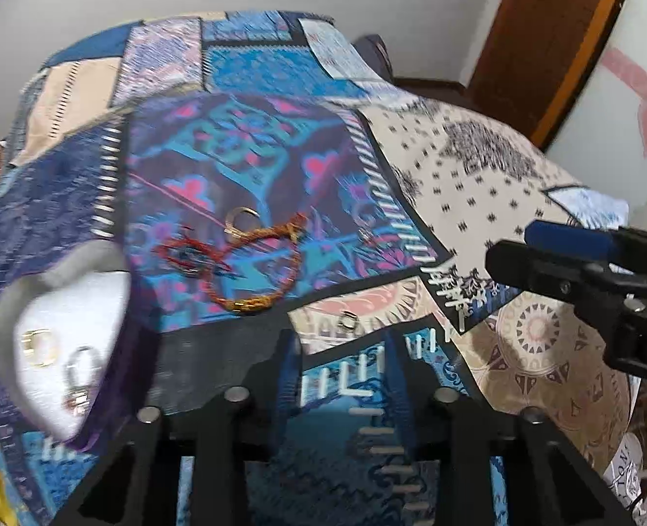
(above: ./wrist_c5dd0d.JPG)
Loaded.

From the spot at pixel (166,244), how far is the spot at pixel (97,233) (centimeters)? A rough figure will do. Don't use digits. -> Five centimetres.
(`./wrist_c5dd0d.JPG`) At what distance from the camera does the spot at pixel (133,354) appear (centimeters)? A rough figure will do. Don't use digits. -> Ten centimetres.
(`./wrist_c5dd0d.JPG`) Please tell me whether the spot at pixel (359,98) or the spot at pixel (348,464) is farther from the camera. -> The spot at pixel (359,98).
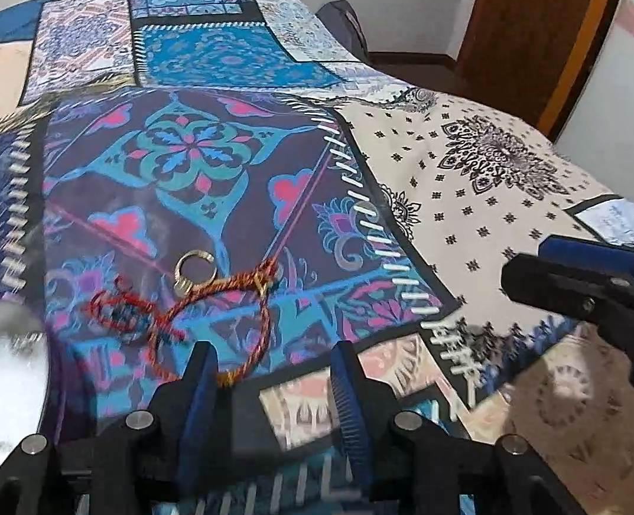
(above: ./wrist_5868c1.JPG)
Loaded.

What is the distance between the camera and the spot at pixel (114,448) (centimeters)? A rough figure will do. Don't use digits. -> Six centimetres.
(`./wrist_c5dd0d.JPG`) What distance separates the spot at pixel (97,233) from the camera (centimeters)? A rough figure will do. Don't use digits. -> Fifteen centimetres.
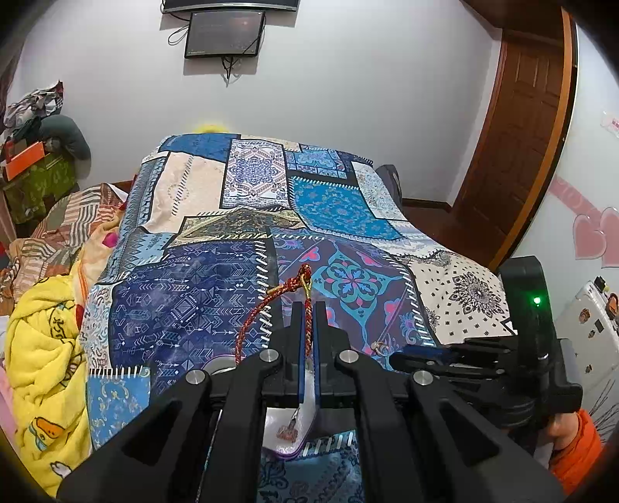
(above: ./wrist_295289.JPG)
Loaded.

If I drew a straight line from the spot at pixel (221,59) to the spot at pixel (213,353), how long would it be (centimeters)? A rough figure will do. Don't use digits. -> One hundred thirty-nine centimetres.
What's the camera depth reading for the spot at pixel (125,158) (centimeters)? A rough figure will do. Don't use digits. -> One hundred seven centimetres.
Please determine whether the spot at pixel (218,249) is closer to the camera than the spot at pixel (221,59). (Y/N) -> Y.
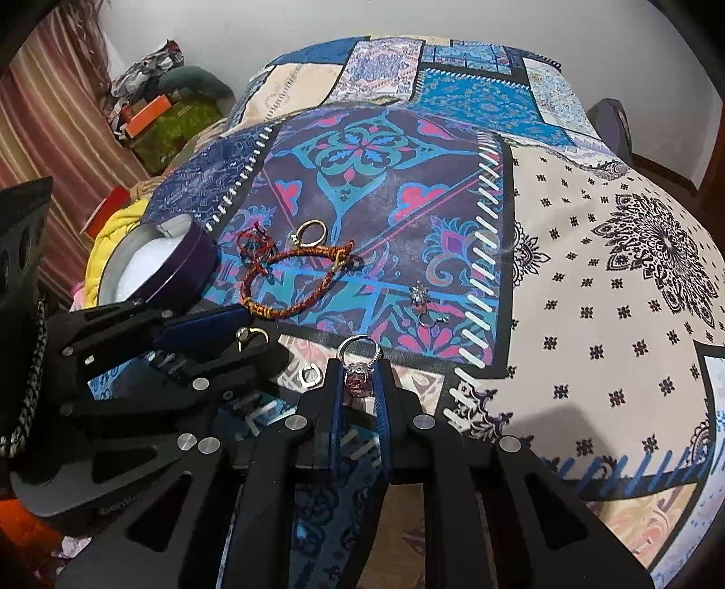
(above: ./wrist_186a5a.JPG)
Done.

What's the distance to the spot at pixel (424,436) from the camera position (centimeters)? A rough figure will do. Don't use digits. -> Seven centimetres.
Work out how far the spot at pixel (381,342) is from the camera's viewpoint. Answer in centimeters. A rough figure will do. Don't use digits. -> Thirteen centimetres.
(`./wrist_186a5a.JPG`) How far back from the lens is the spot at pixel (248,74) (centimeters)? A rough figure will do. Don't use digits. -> One hundred twelve centimetres.
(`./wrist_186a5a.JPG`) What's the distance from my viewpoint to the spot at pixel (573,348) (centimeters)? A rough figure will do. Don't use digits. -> Nine centimetres.
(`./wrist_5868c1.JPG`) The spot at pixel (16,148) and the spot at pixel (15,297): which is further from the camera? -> The spot at pixel (16,148).
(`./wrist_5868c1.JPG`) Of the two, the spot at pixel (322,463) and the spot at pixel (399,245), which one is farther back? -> The spot at pixel (399,245).
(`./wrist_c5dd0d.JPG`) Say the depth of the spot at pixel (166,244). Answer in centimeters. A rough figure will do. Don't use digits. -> Sixteen centimetres.
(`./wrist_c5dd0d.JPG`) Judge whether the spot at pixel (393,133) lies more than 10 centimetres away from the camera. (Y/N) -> Y.
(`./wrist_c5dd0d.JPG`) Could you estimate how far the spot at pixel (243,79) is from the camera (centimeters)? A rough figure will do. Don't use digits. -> Forty-two centimetres.
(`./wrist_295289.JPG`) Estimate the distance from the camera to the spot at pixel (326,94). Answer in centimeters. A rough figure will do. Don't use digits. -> One hundred twenty centimetres.
